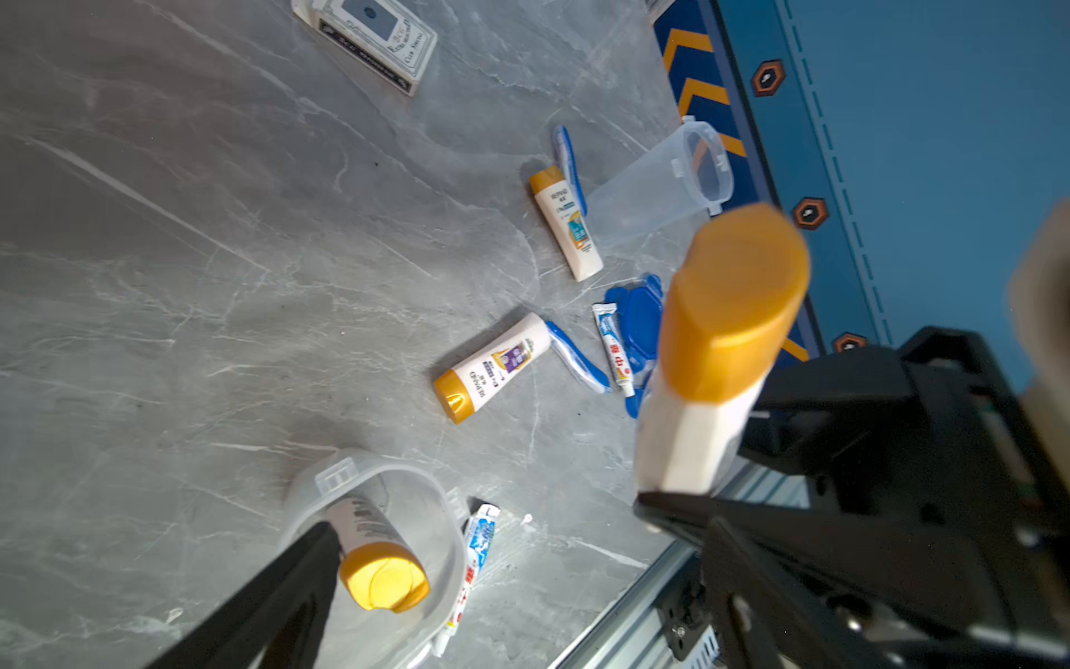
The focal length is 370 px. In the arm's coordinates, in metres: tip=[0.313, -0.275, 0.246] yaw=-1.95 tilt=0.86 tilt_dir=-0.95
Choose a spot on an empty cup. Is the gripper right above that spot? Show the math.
Empty cup: at (653, 185)
Spot straight below the gripper: (363, 459)
Gap right in the picture: about 0.226 m
Gap up in the picture: about 0.235 m
Picture right, in the arm's axes = (cos(yaw), sin(yaw)) = (cos(-1.95), sin(-1.95)) = (-0.370, -0.929)
Picture up, in the arm's axes = (-sin(yaw), cos(yaw)) = (0.929, -0.370)
Move = gap right * picture right + gap up * picture up = 0.226 * (-0.370, -0.929) + 0.235 * (0.929, -0.370) = (0.135, -0.297) m
Goal = tip + move = (0.313, -0.275) + (0.135, -0.297) = (0.448, -0.572) m
Length of the move = sqrt(0.135^2 + (-0.297)^2) = 0.326 m
Lined up (within 0.02 m)? 0.326 >= 0.02, so no
